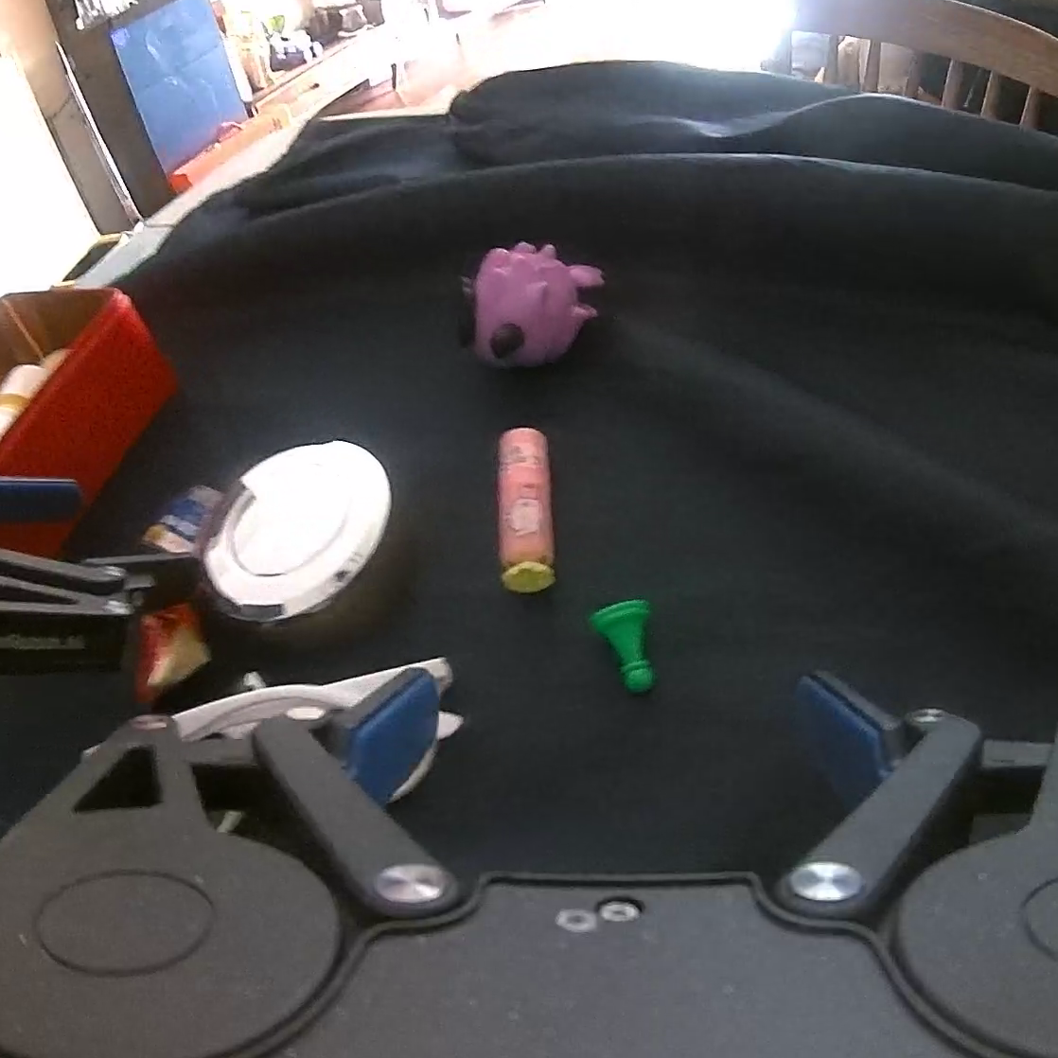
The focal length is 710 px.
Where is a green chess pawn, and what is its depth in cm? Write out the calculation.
Pixel: (625, 638)
Opposite edges: (619, 602), (626, 688)
Size in the image = √((626 − 619)² + (688 − 602)²) = 86 px
True size ≈ 2.6 cm
Distance from the camera = focal length × true size / size in the image = 710 × 2.6 / 86 = 21.5 cm
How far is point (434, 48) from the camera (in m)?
2.906
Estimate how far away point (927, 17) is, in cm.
65.5
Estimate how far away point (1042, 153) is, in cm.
26.2
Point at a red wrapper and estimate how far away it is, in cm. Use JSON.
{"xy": [167, 645], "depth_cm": 20.1}
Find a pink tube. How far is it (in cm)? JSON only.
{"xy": [525, 504], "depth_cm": 23.0}
